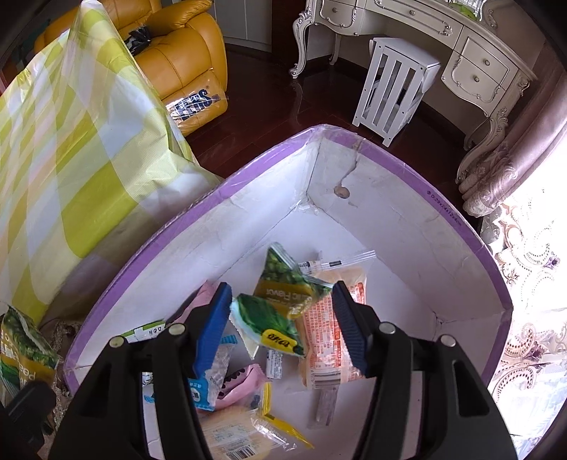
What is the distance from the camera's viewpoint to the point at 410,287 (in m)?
0.218

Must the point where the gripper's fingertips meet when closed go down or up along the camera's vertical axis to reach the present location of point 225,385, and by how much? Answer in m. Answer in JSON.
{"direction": "down", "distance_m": 0.103}

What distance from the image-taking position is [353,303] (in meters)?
0.095

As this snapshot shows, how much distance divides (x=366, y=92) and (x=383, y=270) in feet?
2.960

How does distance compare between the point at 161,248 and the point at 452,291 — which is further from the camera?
the point at 452,291

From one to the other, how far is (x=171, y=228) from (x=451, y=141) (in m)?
1.614

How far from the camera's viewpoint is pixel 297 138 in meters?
0.148

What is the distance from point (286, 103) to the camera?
1.040 meters

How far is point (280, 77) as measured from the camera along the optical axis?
3.822 ft

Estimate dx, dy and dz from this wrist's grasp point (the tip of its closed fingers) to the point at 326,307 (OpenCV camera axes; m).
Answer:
(0.029, 0.014, 0.011)

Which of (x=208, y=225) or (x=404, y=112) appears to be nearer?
(x=208, y=225)

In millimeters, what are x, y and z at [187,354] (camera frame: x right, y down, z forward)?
(-36, 46, 67)

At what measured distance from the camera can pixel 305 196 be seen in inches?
9.84

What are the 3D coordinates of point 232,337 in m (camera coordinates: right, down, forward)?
(-0.048, 0.100, 0.188)

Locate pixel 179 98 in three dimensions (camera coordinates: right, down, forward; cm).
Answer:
(-41.3, -53.8, 67.9)

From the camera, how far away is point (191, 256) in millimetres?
155

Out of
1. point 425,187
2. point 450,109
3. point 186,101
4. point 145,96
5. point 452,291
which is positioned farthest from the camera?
point 450,109

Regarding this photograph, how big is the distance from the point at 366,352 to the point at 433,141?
1.408 metres

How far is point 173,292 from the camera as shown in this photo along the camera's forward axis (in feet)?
0.546

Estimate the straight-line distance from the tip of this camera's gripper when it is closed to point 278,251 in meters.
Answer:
0.027

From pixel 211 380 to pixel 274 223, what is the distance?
17.0cm

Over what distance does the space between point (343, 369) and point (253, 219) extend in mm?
149

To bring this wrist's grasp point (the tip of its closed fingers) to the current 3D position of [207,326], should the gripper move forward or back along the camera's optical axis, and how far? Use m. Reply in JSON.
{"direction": "back", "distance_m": 0.047}

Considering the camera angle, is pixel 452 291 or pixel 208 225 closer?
pixel 208 225

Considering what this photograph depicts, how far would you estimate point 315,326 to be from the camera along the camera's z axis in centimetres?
14.1

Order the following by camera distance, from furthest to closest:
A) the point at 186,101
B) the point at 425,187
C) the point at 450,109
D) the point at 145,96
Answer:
the point at 450,109 > the point at 186,101 > the point at 425,187 > the point at 145,96

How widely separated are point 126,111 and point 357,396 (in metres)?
0.330
